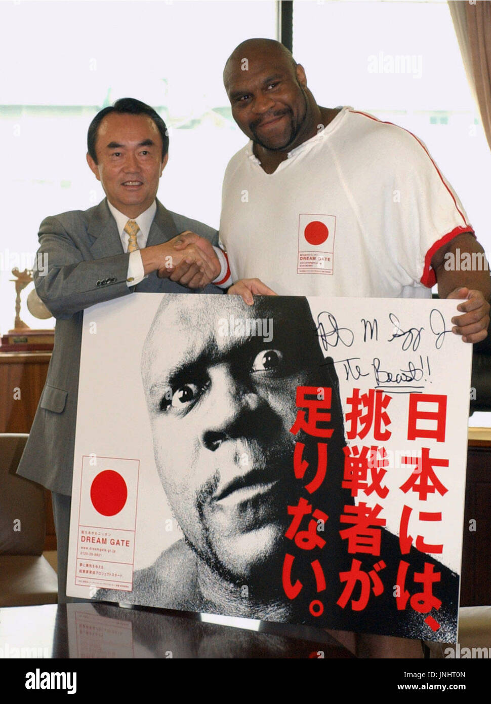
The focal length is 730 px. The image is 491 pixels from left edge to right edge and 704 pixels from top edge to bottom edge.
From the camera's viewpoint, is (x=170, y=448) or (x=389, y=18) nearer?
(x=170, y=448)

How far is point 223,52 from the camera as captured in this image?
13.7 ft

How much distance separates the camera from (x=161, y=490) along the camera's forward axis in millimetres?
1343

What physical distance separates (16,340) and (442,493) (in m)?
2.85

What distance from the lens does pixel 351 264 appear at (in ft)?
5.31

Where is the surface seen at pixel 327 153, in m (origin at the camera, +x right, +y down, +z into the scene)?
(0.19, -0.45, 1.66)

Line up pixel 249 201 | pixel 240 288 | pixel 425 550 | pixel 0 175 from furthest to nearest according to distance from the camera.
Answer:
pixel 0 175
pixel 249 201
pixel 240 288
pixel 425 550

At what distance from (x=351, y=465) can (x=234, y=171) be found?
2.91ft

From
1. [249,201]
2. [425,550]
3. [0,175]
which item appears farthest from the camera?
[0,175]

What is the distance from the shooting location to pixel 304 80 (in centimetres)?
176

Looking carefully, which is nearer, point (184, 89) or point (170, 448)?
point (170, 448)

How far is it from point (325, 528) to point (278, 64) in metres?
1.06

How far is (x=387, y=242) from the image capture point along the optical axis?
160cm

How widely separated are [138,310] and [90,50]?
3.21 meters

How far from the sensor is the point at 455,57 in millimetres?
4199

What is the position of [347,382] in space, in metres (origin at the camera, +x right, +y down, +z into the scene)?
(0.18, 0.05, 1.28)

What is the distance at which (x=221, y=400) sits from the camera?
4.38ft

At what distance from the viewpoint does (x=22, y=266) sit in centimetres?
414

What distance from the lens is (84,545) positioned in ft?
4.52

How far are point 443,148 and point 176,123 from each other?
1553 mm

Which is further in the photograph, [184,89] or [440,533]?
[184,89]

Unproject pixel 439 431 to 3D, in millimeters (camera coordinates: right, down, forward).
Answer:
(328, 134, 1229)

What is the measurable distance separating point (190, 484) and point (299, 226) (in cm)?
65
